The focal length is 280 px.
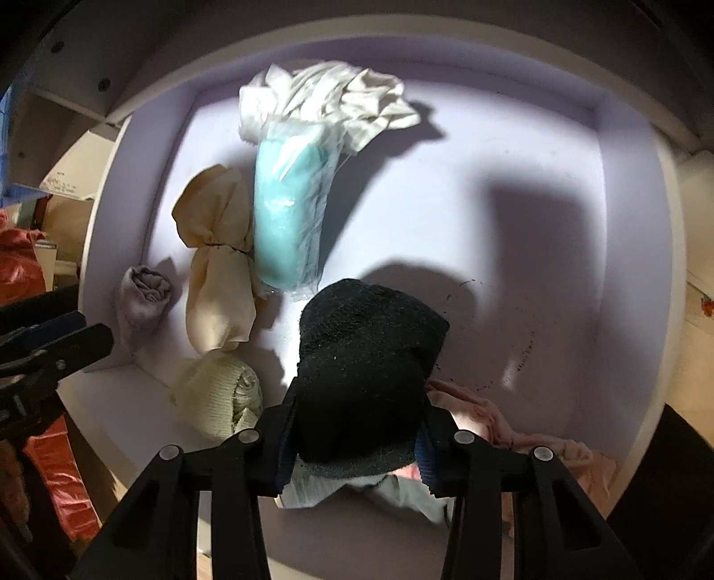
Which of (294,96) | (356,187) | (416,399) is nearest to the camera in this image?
(416,399)

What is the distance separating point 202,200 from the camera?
0.14m

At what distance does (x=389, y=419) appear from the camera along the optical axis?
8.4 cm

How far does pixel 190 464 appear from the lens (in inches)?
2.34

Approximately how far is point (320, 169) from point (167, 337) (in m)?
0.21

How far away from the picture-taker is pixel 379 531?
120 millimetres

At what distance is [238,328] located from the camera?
0.16m

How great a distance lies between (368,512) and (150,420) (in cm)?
18.1

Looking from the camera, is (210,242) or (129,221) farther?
(129,221)

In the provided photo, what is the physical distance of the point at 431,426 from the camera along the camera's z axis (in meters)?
0.08

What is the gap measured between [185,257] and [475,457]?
24.6cm

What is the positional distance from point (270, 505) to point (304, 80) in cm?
25.3

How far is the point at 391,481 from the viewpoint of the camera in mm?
137

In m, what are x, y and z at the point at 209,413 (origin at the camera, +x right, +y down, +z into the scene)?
(-0.096, 0.070, 0.152)

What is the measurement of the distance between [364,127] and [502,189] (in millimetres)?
94

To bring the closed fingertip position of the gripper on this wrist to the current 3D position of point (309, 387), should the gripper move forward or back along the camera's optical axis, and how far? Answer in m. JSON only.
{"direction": "back", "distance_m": 0.042}

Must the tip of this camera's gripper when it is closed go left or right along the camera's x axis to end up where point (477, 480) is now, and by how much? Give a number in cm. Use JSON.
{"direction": "right", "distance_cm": 3.0}

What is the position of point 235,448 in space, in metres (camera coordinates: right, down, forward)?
(-0.034, 0.040, 0.066)

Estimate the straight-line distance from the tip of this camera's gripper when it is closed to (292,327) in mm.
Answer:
69

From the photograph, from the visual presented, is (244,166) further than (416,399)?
Yes

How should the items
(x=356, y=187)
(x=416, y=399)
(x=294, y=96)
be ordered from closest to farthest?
(x=416, y=399), (x=294, y=96), (x=356, y=187)

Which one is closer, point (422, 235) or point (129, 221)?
point (422, 235)

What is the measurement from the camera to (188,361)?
7.37 inches

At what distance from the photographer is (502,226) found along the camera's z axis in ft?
0.48

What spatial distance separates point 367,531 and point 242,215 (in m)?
0.20

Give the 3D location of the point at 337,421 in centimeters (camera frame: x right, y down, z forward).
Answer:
(-0.6, 3.7, 8.4)

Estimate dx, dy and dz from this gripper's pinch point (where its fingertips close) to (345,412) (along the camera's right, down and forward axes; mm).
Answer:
(-4, -3, -46)
